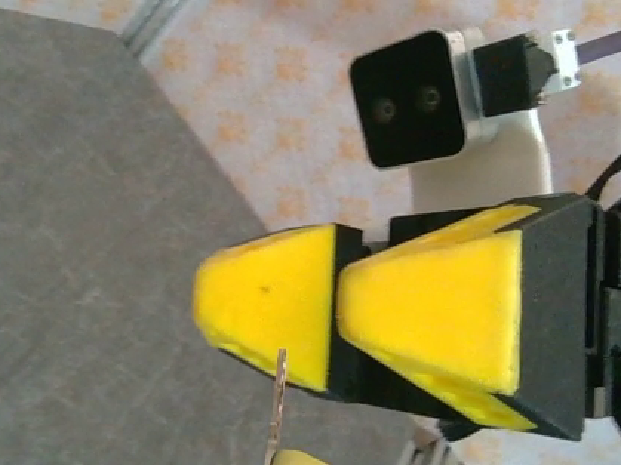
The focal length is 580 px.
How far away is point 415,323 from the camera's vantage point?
0.119 metres

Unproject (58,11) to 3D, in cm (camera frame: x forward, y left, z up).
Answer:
(73.6, 32.3, 28.4)

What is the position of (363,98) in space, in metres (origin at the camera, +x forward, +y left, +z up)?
(0.218, -0.019, 0.048)

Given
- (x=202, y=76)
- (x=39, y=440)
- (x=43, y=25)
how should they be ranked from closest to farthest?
(x=39, y=440)
(x=43, y=25)
(x=202, y=76)

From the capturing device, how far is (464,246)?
12.2 cm

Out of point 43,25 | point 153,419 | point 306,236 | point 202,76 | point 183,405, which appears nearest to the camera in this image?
point 306,236

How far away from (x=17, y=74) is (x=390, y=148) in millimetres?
535

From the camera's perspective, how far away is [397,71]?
0.207 meters

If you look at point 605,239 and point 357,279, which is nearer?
point 357,279

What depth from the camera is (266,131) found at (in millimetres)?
839

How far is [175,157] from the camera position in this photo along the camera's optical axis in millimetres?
747

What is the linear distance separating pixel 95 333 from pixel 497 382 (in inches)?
16.11

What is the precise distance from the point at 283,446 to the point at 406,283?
1.539ft

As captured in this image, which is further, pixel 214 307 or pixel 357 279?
pixel 214 307

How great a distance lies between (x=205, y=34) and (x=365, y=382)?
749 mm

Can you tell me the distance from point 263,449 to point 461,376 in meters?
0.446

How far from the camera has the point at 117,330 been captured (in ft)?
1.584

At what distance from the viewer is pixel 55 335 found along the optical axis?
1.409 ft

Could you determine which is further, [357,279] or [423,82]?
[423,82]

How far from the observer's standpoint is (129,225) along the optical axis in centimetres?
58.8

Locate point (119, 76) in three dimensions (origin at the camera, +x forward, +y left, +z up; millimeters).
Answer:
(771, 255, 208)

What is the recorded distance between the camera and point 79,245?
51.2 cm

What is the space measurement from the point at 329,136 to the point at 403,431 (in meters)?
0.400
